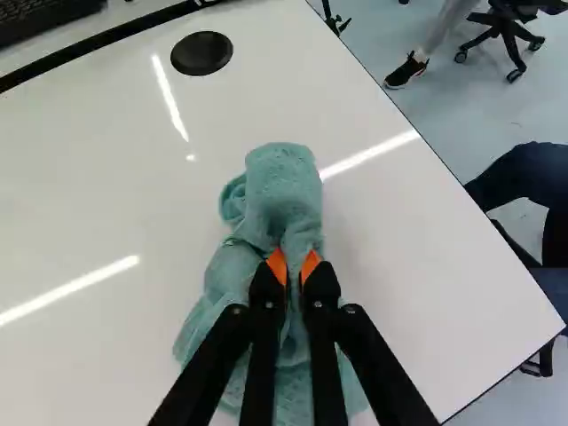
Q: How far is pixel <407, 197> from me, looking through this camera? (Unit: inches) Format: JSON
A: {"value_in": 9.2}
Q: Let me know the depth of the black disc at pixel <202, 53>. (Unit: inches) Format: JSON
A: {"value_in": 11.8}
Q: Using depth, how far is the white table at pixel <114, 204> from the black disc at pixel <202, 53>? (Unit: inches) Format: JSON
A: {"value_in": 9.5}
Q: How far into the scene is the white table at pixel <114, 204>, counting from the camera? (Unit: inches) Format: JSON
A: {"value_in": 9.2}
